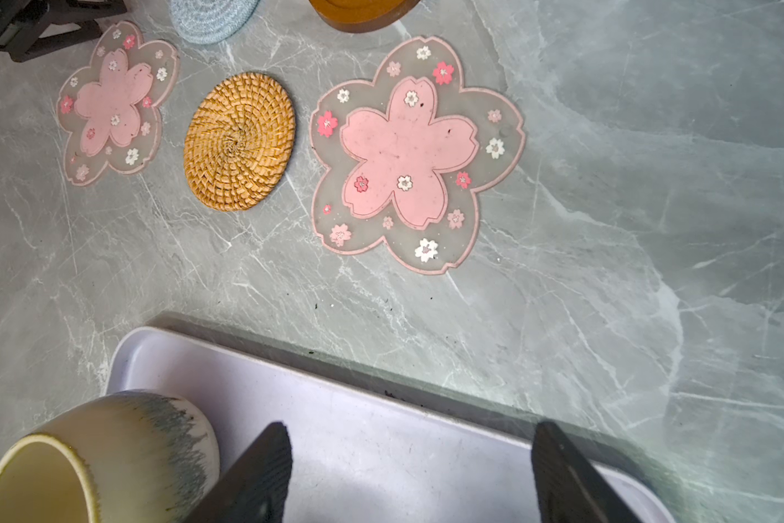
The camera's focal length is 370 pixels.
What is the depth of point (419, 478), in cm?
21.9
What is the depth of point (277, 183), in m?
0.286
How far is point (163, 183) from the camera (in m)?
0.321
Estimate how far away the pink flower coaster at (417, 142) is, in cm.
24.2
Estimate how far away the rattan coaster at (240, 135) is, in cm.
27.8
